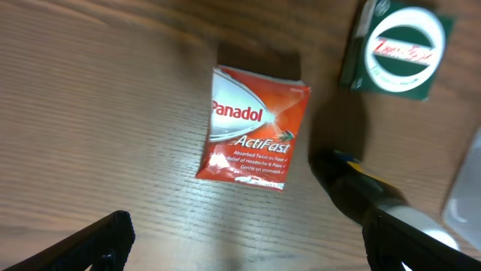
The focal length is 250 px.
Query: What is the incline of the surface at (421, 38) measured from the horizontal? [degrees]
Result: 2
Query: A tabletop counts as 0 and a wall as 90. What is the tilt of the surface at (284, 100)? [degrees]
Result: 12
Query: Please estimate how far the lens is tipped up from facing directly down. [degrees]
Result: 15
